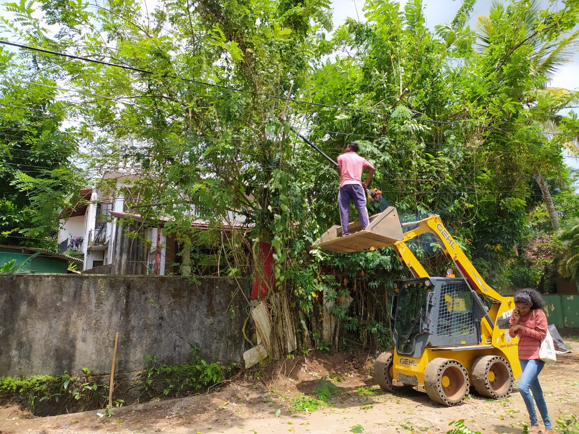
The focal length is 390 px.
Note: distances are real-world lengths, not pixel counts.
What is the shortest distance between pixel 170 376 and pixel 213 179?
3.95m

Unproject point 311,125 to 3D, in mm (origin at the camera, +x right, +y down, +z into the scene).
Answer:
(534, -2241, 9594)

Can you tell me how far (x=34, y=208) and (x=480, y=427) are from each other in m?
9.06

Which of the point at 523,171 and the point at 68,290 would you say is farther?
the point at 523,171

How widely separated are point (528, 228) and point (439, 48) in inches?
222

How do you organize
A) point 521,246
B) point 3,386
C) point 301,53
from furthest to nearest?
point 521,246 → point 301,53 → point 3,386

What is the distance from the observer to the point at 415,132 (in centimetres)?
893

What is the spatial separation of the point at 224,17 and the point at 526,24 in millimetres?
8598

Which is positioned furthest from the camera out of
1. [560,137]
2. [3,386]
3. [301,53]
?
[560,137]

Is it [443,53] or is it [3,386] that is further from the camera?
[443,53]

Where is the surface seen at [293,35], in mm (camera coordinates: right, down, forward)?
(93, -3924, 8492)

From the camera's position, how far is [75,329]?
7164 millimetres

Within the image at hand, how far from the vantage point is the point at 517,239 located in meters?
10.6

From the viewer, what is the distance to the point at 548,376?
877cm

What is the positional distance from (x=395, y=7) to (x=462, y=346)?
7563mm

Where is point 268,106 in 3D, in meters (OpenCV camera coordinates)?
(-0.42, -2.22, 7.87)

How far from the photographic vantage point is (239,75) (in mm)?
7750

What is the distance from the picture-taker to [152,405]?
279 inches

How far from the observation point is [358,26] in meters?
9.62

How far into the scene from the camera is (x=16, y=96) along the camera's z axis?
7.51 m

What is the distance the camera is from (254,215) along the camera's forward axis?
8453 millimetres

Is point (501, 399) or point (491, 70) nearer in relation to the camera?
point (501, 399)

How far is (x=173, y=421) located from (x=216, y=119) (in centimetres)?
517
